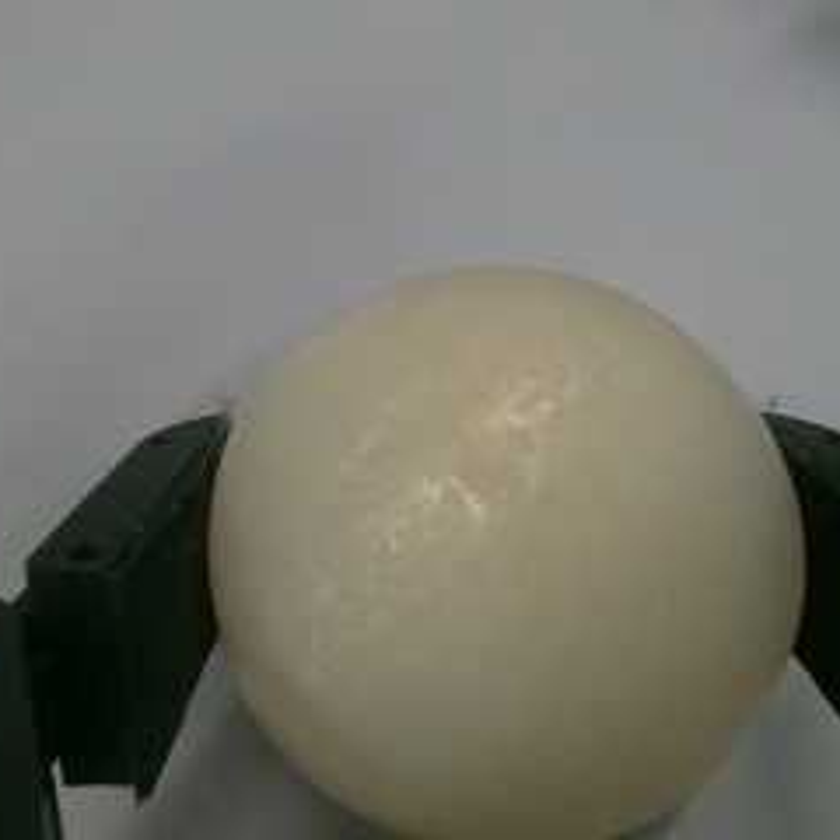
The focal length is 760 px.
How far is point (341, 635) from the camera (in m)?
0.070
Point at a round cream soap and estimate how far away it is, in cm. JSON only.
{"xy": [505, 540], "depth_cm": 7.0}
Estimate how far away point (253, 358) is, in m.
0.128
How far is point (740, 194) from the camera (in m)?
0.145
